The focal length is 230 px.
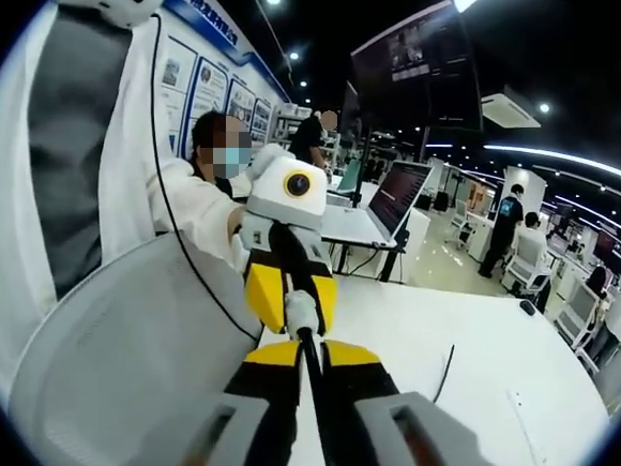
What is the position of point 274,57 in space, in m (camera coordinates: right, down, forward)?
(-0.545, -2.604, 2.564)

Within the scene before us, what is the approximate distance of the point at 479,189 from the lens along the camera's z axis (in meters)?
4.19

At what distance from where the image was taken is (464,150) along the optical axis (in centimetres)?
412.3

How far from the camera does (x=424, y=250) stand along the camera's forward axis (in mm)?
3207

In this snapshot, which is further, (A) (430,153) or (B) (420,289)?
(A) (430,153)

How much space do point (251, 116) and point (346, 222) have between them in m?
2.83

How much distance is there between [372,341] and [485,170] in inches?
229.12

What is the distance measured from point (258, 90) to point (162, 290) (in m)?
3.41

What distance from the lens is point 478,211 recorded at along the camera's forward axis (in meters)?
4.21

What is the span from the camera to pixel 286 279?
0.513 feet

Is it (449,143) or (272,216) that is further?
(449,143)

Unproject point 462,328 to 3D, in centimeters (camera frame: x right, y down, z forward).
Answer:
(43.1, 26.8, 49.4)

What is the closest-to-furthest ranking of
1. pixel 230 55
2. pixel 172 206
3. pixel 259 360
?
pixel 259 360 < pixel 172 206 < pixel 230 55

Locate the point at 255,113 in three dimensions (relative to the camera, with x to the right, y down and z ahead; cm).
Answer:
(-81.6, -177.0, 292.5)

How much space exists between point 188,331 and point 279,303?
0.680 ft

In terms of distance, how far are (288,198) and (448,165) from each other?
537.2 cm

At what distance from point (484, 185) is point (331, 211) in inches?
211.66

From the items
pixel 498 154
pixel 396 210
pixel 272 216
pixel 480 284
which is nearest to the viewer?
pixel 272 216

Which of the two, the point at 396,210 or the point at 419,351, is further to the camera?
the point at 396,210

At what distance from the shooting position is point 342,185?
5.128 feet

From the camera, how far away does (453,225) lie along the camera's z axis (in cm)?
384.8

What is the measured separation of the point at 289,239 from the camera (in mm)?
209

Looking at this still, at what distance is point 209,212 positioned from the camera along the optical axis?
26.8 cm
